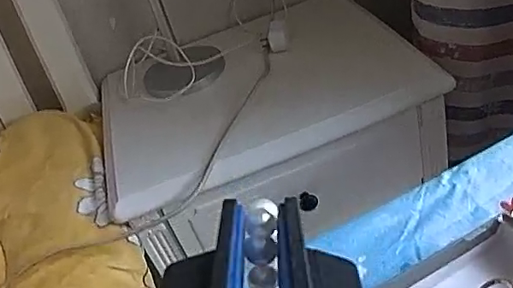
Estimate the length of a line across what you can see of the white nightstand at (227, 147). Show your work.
Physical size: about 51.5 cm
Opposite edges: (108, 191), (442, 70)
Size in the image = sqrt((442 - 108)^2 + (191 - 70)^2) = 355 px
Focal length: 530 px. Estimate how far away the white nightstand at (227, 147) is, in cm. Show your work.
Depth = focal length * physical size / size in the image = 530 * 51.5 / 355 = 76.9 cm
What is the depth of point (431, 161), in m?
0.808
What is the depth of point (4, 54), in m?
0.888
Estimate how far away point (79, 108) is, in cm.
96.3
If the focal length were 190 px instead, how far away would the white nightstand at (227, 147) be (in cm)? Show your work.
Depth = focal length * physical size / size in the image = 190 * 51.5 / 355 = 27.6 cm
